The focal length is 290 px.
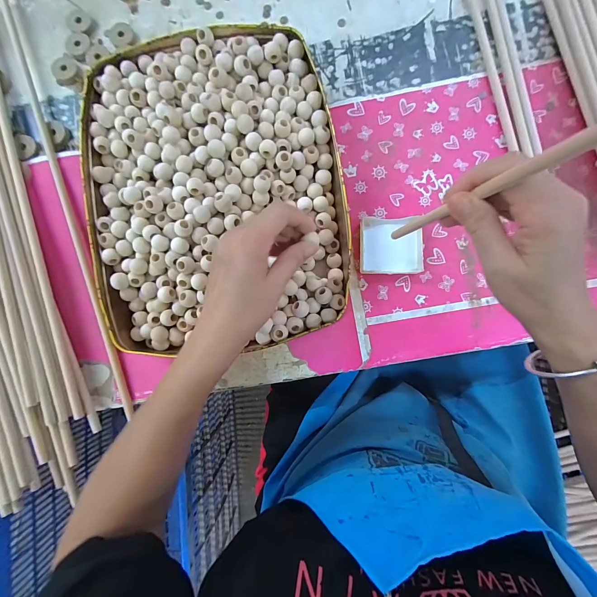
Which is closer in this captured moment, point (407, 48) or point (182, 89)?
point (182, 89)

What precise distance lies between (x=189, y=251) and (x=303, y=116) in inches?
8.17

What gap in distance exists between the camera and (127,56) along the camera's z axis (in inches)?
13.67

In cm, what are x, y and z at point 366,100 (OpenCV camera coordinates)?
(9.1, -26.5, 39.0)

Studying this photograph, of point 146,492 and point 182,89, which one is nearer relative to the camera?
point 146,492

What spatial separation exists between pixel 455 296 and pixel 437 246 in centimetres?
6.7

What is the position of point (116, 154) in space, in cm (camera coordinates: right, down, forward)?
(-22.0, -17.3, 35.1)

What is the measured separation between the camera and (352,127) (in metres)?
0.393

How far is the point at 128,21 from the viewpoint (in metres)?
0.409

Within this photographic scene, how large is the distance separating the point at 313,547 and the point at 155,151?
0.419 metres

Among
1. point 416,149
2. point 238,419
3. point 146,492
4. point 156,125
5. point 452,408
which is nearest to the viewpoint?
point 146,492

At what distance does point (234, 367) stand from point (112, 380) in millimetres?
163

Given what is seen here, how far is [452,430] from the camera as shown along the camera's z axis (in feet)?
1.267

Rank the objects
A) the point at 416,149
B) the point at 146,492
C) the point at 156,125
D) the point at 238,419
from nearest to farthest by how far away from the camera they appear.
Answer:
the point at 146,492, the point at 156,125, the point at 416,149, the point at 238,419

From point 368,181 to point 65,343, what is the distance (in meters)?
0.447

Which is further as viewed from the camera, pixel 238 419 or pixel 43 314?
pixel 238 419

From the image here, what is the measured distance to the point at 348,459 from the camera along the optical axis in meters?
0.364

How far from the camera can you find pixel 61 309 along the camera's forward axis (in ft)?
1.261

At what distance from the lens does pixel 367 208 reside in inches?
15.18

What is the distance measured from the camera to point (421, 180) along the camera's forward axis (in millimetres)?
383

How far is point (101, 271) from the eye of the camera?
0.340 metres

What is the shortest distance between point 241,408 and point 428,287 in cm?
86.5

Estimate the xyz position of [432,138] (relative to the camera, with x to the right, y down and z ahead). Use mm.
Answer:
(177, -212, 385)
